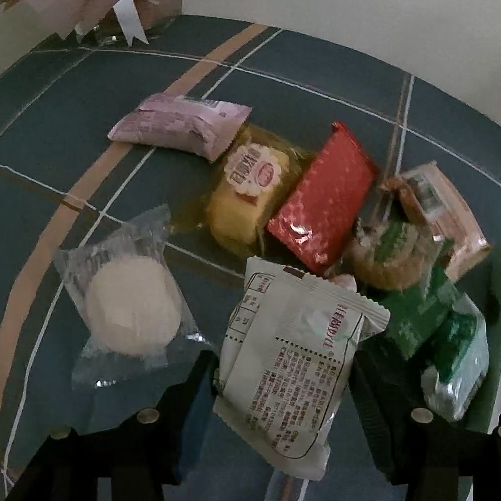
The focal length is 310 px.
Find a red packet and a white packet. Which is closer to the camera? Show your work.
Red packet: pixel (314, 222), depth ≈ 19.7 cm
White packet: pixel (297, 327), depth ≈ 11.4 cm
Comparison: 11.4 < 19.7
Answer: white packet
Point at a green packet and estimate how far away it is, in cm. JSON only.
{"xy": [419, 309], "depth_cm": 18.3}
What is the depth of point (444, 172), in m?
0.270
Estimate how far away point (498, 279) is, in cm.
21.7
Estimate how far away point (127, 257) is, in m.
0.156
